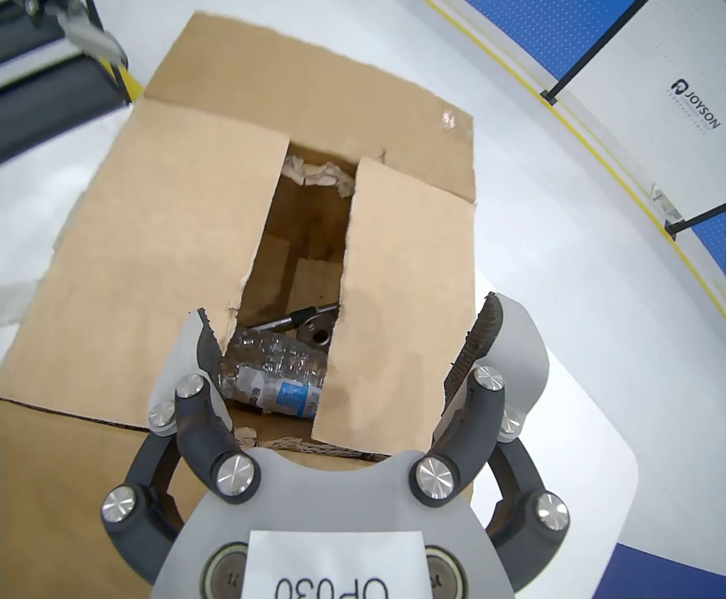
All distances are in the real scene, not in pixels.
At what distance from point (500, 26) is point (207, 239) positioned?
3.02m

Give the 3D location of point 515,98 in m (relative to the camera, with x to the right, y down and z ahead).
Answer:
(1.273, -1.456, 1.865)

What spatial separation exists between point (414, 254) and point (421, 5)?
2886mm

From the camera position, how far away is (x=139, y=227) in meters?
0.18

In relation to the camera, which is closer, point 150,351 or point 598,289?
point 150,351

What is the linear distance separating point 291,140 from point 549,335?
1.53m

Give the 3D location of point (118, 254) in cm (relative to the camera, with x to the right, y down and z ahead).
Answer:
(-14.6, -2.7, 17.5)

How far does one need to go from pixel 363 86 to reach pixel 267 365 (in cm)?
30.0

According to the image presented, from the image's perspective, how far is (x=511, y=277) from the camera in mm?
1316

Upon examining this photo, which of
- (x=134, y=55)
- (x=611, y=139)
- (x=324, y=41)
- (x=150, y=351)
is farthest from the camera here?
(x=611, y=139)

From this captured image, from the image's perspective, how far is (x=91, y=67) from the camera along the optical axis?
100.2 cm

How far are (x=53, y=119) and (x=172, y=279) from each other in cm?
137.6

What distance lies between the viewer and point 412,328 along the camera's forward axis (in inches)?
8.38

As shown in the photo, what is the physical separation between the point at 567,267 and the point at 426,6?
2.28m

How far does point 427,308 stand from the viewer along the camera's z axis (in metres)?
0.22

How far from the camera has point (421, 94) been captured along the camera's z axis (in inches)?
11.12

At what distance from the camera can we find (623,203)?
1.86 m

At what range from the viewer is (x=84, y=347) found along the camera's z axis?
0.16m

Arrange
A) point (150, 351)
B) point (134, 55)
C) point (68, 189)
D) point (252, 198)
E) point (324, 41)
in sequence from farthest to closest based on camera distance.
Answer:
point (324, 41)
point (134, 55)
point (68, 189)
point (252, 198)
point (150, 351)

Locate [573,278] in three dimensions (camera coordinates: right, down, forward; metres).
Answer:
(1.293, -0.098, 1.442)

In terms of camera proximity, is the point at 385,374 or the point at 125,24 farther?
the point at 125,24

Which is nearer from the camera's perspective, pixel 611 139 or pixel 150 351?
pixel 150 351

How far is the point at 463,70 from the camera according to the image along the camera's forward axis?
1.78 m
